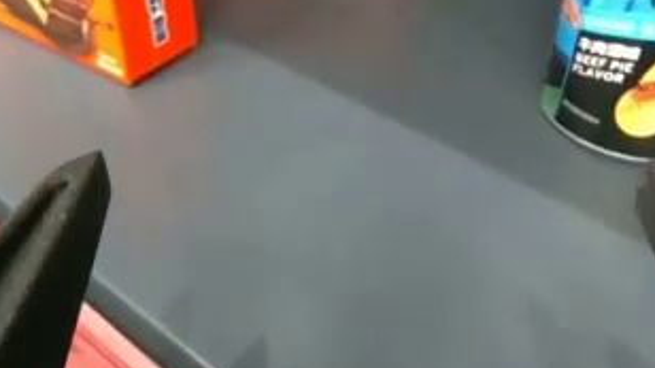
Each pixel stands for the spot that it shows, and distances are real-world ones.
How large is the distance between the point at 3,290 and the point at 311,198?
0.573 feet

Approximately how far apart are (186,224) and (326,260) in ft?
0.173

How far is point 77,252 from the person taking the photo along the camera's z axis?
108 millimetres

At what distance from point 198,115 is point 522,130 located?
0.135 meters

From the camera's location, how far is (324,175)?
271mm

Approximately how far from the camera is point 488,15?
35.1 centimetres

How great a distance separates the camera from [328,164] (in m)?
0.275

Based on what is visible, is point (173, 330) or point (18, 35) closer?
point (173, 330)

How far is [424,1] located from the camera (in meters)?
0.360

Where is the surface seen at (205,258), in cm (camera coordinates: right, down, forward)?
(-4.2, 2.6, 23.9)

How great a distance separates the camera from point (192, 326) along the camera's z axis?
21.8 cm

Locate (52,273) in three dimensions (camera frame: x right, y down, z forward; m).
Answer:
(-0.038, 0.013, 0.097)

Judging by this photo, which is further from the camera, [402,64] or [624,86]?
[402,64]

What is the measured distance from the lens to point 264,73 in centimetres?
31.5

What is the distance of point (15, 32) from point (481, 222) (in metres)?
0.238

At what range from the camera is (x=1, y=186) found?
0.848 ft

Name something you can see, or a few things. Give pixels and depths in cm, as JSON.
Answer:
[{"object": "grey shelf", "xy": [354, 243], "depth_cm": 24.7}]

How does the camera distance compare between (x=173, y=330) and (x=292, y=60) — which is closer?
(x=173, y=330)
